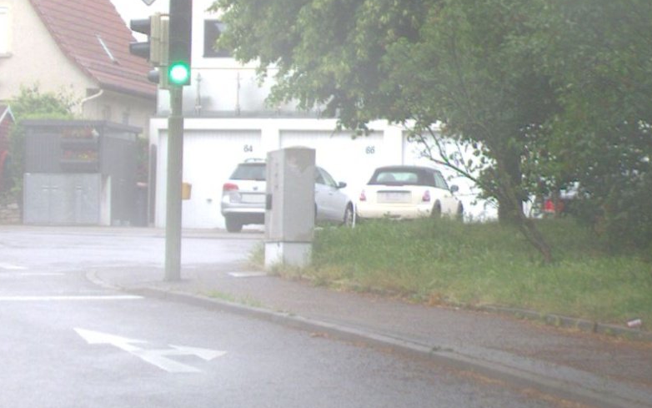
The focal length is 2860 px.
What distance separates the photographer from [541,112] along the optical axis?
30802mm

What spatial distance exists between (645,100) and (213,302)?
453 cm

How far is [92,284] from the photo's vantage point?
3023 centimetres

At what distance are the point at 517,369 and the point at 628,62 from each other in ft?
27.9

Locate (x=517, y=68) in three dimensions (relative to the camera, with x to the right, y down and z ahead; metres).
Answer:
(2.07, -1.46, 30.86)

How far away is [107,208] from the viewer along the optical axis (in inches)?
2405

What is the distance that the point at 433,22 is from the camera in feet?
116

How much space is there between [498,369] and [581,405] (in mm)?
2534

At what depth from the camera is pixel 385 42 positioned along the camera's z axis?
3519cm

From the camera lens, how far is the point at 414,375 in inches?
745

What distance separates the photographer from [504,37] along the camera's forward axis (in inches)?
1222

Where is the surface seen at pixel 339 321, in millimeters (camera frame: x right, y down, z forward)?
(119, 991, 24295)

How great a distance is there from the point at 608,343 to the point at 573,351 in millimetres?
1086

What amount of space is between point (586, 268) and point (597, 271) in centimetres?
34

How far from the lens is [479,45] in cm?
2904

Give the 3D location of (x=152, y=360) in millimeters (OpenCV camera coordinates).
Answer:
(-1194, 1071, 19759)

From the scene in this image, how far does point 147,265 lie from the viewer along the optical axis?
3390 centimetres
